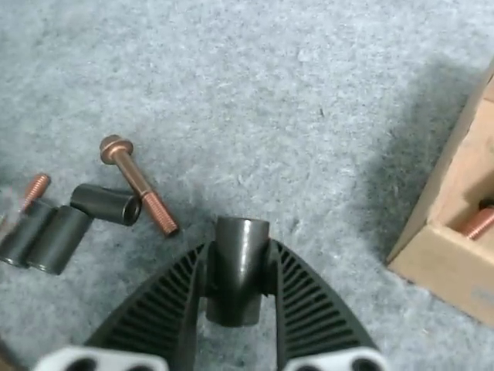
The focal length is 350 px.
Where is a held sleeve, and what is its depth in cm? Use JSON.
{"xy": [235, 273], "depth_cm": 11.9}
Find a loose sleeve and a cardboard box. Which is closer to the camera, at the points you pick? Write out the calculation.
Loose sleeve: pixel (106, 203), depth ≈ 18.8 cm
Cardboard box: pixel (444, 231), depth ≈ 13.3 cm
Depths: 13.3 < 18.8
Answer: cardboard box
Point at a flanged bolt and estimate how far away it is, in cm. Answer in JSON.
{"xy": [137, 184], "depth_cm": 19.9}
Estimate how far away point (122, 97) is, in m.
0.249
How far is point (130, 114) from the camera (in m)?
0.240
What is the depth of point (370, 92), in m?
0.243
